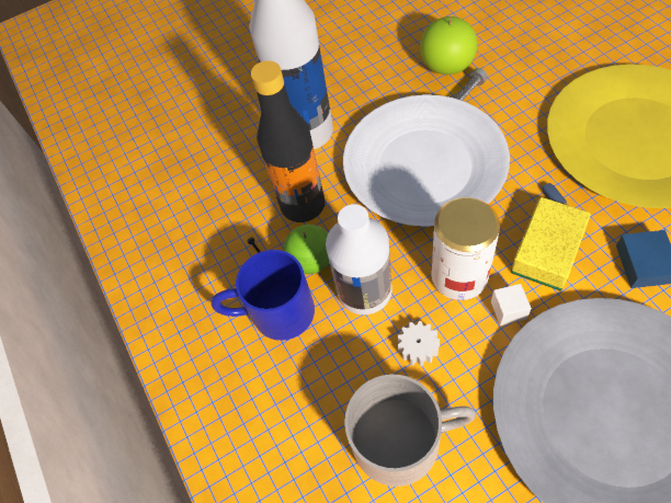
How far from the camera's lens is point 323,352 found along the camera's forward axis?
2.299 ft

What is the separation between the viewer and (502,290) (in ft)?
2.231

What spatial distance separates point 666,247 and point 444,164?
280 mm

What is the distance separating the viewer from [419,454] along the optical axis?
2.066 feet

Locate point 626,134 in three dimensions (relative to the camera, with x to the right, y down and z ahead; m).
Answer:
(0.381, -0.153, 0.800)

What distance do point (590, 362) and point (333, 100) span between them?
49.6 cm

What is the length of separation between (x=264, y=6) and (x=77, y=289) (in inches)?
21.56

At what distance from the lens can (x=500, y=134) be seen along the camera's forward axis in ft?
2.618

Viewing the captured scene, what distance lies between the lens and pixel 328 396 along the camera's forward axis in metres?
0.675

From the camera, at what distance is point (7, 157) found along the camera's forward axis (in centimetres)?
99.2

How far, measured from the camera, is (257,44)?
27.78 inches

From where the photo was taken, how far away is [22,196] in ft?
3.115

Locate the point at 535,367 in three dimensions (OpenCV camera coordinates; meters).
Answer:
(0.214, 0.125, 0.655)

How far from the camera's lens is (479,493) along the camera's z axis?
609 millimetres

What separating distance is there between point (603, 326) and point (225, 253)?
454 millimetres

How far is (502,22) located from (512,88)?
135 millimetres

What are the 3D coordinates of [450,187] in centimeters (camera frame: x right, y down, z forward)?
(14.7, -8.2, 78.8)
